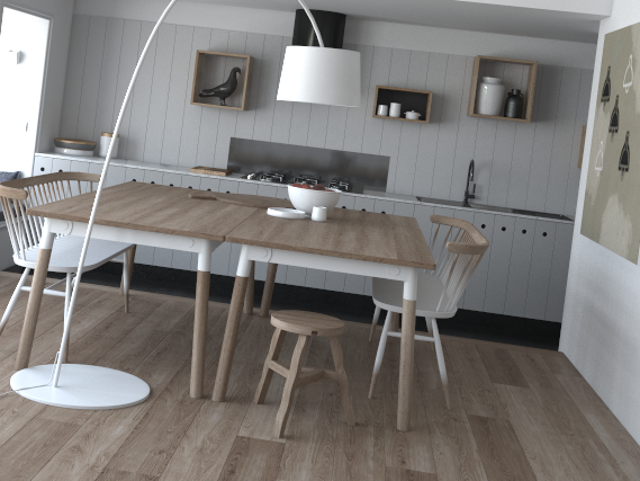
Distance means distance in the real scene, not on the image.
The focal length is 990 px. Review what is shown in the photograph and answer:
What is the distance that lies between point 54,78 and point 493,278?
3.89 m

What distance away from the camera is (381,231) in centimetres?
542

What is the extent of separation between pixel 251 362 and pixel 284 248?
1094 millimetres

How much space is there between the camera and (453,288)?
17.6 feet

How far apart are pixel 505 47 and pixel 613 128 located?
2.68 metres

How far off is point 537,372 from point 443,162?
2.67 metres

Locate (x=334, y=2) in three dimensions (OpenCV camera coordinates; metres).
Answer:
(0.11, -1.73, 7.15)

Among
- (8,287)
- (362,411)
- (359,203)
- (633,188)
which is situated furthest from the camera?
(359,203)

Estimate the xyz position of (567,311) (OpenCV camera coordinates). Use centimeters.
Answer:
(159, 44, 665)

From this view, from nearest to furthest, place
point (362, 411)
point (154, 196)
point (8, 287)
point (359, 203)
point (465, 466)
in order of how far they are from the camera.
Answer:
1. point (465, 466)
2. point (362, 411)
3. point (154, 196)
4. point (8, 287)
5. point (359, 203)

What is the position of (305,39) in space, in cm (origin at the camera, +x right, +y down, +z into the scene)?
(-12, -159, 782)

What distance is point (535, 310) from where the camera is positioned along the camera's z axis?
25.7 feet

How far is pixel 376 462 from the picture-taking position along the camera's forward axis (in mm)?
4098

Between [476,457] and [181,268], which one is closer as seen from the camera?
[476,457]

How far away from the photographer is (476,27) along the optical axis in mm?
7830

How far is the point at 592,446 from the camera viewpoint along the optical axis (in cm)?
472

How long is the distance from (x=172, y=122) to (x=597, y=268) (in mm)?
3902

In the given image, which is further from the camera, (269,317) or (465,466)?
(269,317)

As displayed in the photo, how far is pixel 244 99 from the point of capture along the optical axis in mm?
8005

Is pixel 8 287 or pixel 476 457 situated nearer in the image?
pixel 476 457

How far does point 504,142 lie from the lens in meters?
8.24

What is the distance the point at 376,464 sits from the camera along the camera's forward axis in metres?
4.07

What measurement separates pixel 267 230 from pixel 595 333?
215 centimetres
